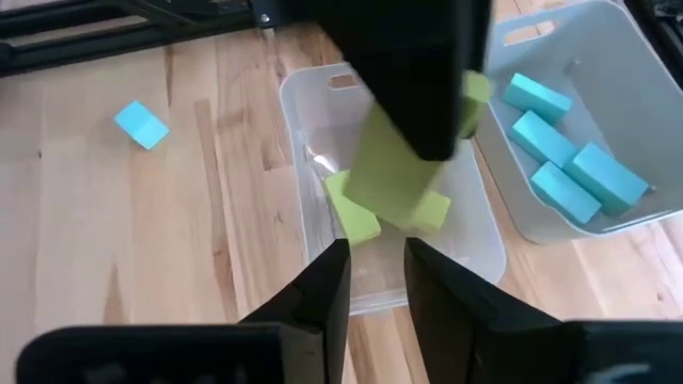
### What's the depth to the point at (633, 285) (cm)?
30.9 centimetres

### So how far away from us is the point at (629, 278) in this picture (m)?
0.311 metres

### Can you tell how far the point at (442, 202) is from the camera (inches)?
11.8 inches

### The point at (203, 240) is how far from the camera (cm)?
32.6 centimetres

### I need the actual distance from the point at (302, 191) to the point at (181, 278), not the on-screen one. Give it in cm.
13.6 centimetres

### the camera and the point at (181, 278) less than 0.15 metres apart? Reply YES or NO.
NO

